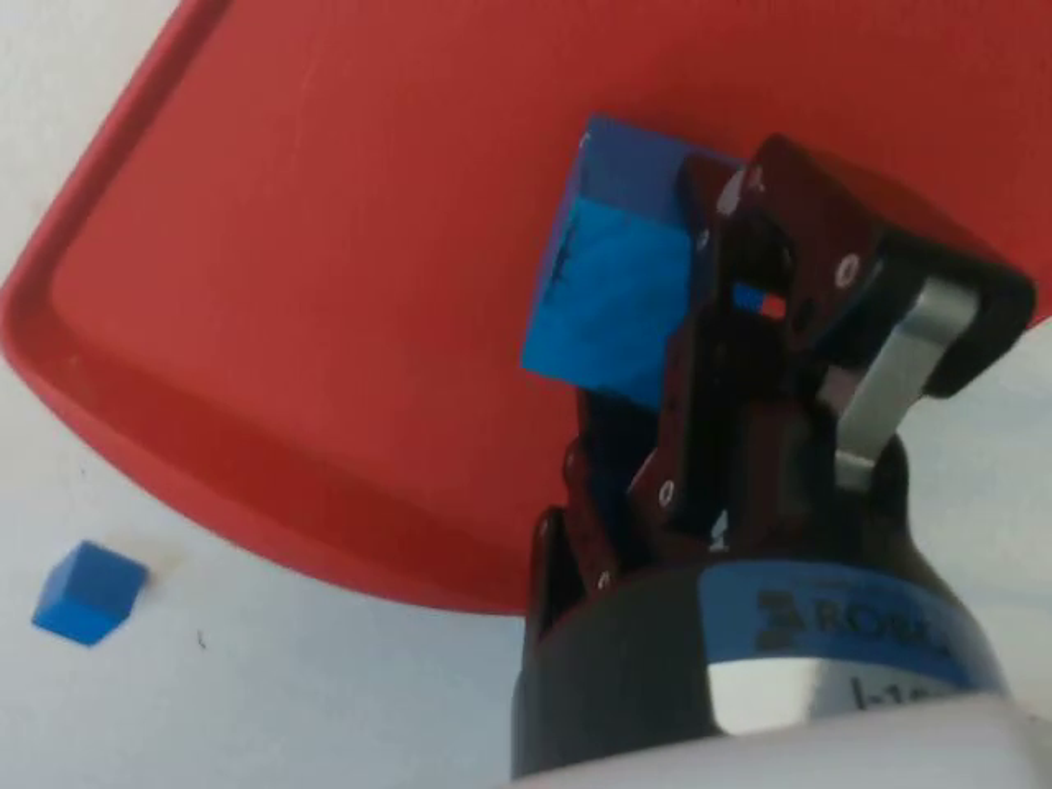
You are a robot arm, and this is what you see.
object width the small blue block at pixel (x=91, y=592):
3.8 centimeters
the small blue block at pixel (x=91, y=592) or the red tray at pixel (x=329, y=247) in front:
the red tray
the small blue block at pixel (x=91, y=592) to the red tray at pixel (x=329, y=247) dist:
19.5 centimeters
